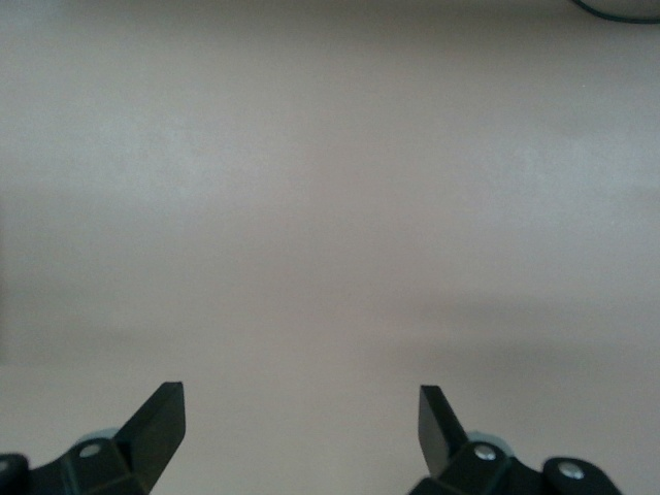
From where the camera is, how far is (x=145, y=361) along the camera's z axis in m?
0.575

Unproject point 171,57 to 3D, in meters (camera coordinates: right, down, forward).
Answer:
(-0.220, -0.262, 0.540)

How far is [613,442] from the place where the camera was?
1.901 ft

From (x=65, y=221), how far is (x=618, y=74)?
79.3 centimetres

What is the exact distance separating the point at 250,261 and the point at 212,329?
11.3 cm

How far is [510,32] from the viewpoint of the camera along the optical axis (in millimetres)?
535

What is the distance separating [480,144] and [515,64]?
0.117 meters

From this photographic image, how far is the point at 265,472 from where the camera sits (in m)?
0.588

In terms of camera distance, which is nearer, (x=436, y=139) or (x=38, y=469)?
(x=38, y=469)

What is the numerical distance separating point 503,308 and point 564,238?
13.0cm

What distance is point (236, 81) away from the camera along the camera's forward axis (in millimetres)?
542

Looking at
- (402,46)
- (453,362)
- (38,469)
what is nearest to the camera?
(38,469)

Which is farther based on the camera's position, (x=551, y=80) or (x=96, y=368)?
(x=96, y=368)

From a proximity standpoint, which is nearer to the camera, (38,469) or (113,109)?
(38,469)

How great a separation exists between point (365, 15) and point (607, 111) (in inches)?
14.04

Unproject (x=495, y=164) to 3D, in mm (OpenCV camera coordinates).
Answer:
(225, -117, 549)

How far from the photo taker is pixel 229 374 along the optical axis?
0.576m

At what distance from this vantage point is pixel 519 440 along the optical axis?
0.580 m

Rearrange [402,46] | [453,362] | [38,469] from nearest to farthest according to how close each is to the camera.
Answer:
1. [38,469]
2. [402,46]
3. [453,362]

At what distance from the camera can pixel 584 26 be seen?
53.3cm

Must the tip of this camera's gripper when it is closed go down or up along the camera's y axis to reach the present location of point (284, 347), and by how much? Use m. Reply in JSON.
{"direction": "down", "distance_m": 0.081}

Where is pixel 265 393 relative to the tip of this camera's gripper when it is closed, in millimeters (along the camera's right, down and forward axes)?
(-87, 150, 414)

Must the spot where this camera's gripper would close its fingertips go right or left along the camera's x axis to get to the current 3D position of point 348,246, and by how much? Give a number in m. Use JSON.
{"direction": "right", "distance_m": 0.032}

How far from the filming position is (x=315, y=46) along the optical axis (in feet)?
1.766

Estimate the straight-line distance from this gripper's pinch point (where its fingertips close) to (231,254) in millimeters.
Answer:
423

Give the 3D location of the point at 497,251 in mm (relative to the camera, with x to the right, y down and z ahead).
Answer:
(232, 3, 559)

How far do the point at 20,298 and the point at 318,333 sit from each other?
0.432 m
